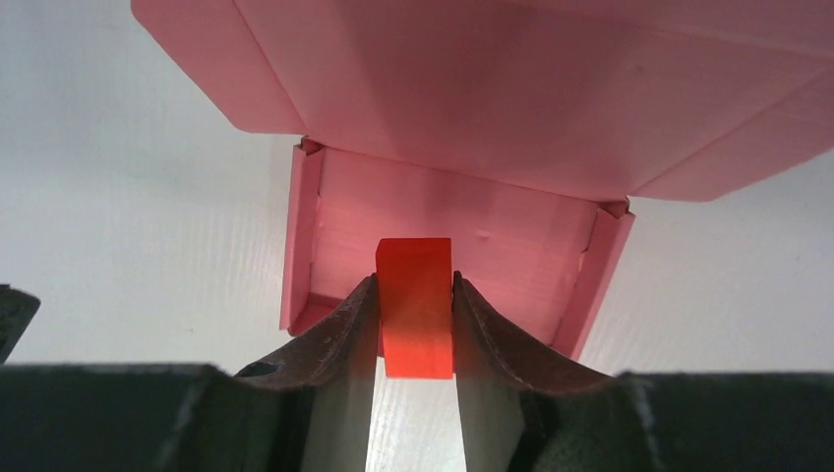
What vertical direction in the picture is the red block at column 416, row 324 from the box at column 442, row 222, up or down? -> down
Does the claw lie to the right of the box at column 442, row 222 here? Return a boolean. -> False
